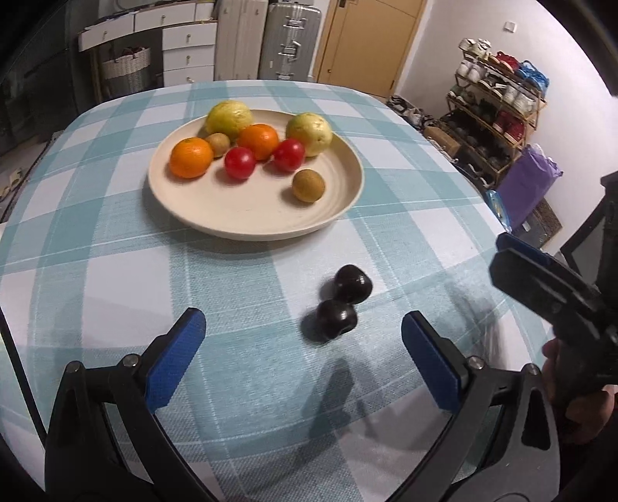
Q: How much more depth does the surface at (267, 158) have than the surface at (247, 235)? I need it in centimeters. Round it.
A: about 8 centimetres
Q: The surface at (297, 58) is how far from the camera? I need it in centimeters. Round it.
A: about 123 centimetres
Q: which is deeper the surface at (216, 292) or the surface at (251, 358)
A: the surface at (216, 292)
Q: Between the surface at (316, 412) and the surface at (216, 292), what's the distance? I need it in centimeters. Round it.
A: about 10 centimetres
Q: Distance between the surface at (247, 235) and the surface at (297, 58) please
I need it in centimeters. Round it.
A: about 162 centimetres
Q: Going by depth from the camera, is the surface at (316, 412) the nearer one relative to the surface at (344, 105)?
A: yes
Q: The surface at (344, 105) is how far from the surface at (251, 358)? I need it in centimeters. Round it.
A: about 44 centimetres
